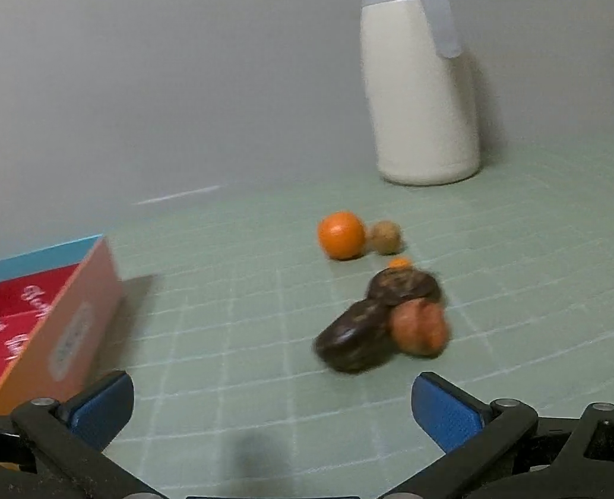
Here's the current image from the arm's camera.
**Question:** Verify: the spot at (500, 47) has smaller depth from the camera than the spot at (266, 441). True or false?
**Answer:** false

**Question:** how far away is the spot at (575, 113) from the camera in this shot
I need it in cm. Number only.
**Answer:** 60.4

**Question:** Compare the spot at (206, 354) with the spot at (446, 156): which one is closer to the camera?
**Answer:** spot at (206, 354)

